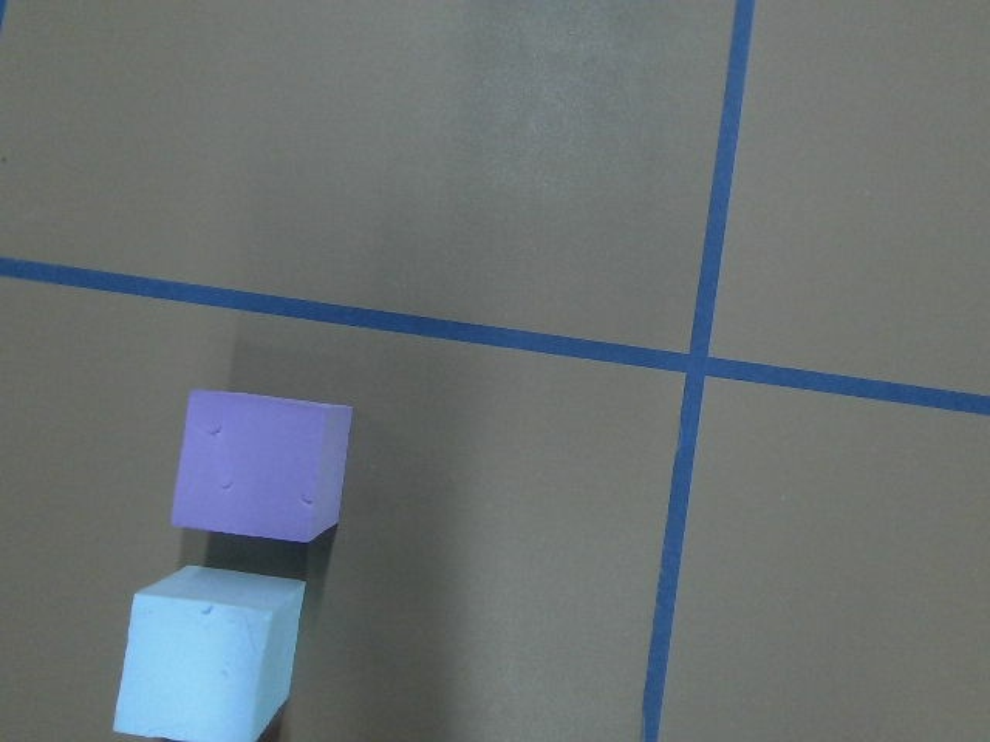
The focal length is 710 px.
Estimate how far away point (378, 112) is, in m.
0.38
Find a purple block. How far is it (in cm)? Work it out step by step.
Pixel: (263, 459)
Edge pixels: (252, 536), (270, 398)
Span in the image = √((270 - 252)² + (536 - 398)²) = 139 px
Physical span ≈ 6.1 cm
Distance = focal length · physical span / span in the image = 710 · 6.1 / 139 = 31.2 cm
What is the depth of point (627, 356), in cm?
37.4
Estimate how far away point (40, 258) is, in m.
0.38
